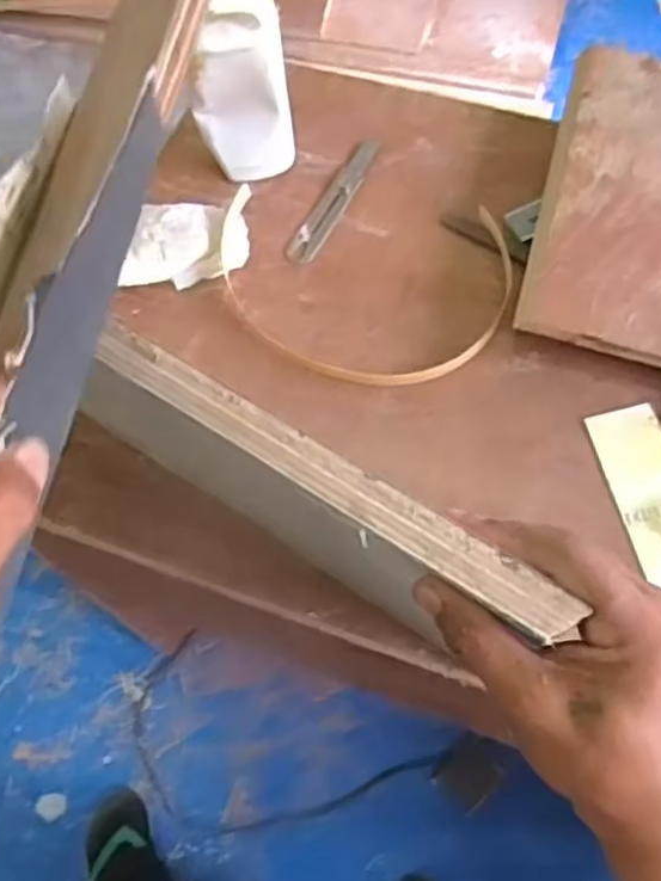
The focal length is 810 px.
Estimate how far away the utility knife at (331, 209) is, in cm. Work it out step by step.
Edges: (377, 141), (293, 262)
Physical span across the line of sight ≈ 15.8 cm
Span in the image = √((377 − 293)² + (262 − 141)²) = 147 px
Depth = focal length × physical span ÷ span in the image = 810 × 15.8 ÷ 147 = 87.1 cm
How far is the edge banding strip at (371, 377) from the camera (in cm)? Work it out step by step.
Edges: (240, 324), (510, 254)
Physical span across the line of sight ≈ 27.3 cm
Span in the image = √((510 − 240)² + (324 − 254)²) = 279 px
Depth = focal length × physical span ÷ span in the image = 810 × 27.3 ÷ 279 = 79.3 cm
